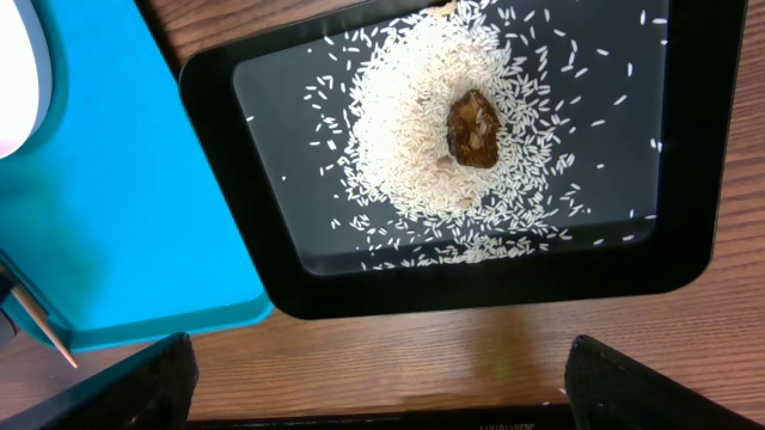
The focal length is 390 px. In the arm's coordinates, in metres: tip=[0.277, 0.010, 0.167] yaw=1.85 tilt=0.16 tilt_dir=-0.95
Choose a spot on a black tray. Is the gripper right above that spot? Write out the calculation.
Black tray: pixel (652, 266)
Going straight down, the gripper lands at: (422, 144)
Offset right in the picture ≈ 0.148 m
Offset up in the picture ≈ -0.066 m
Picture right, in the arm's axes = (cos(yaw), sin(yaw)) = (cos(1.85), sin(1.85)) = (-0.276, 0.961)
Picture up, in the arm's axes = (-sin(yaw), cos(yaw)) = (-0.961, -0.276)
Move = offset right * picture right + offset up * picture up = 0.148 * (-0.276, 0.961) + (-0.066) * (-0.961, -0.276) = (0.023, 0.160) m
New position = tip + move = (0.277, 0.010) + (0.023, 0.160) = (0.300, 0.170) m
Distance to move = sqrt(0.023^2 + 0.160^2) = 0.162 m
Lined up (within 0.02 m)? 0.162 >= 0.02, so no
